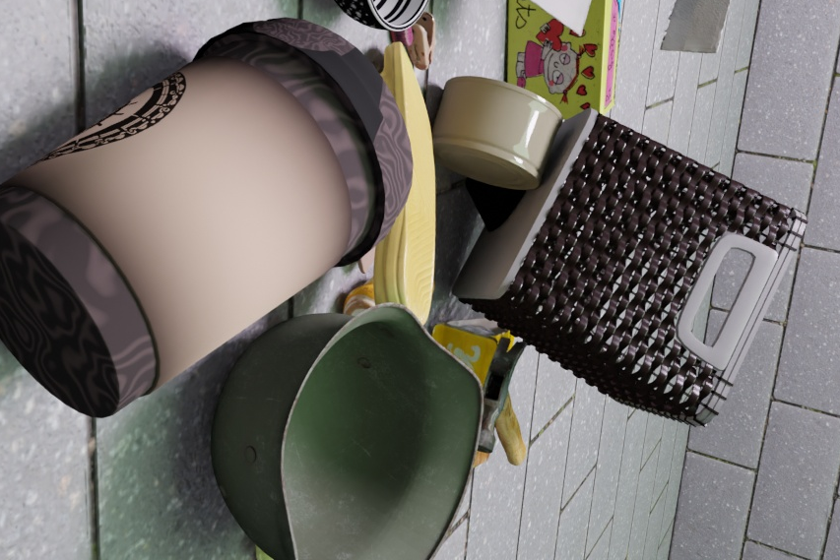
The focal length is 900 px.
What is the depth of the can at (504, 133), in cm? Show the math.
Edge pixels: (436, 112), (548, 150)
Actual size ≈ 12.2 cm
Size in pixels = √((548 − 436)² + (150 − 112)²) = 118 px
Distance from the camera = focal length × actual size ÷ size in pixels = 900 × 12.2 ÷ 118 = 93.1 cm
